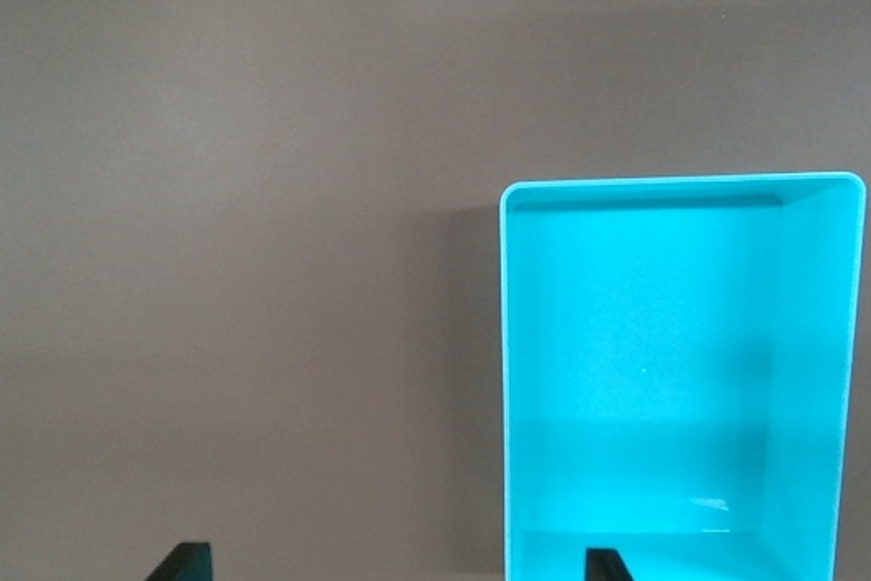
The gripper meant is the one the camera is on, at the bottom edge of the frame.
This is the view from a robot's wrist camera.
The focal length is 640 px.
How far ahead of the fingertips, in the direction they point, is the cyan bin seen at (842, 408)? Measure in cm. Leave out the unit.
28.0
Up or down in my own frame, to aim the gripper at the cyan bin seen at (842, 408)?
down
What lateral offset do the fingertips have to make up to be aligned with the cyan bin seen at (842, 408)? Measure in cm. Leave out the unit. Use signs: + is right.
29.6
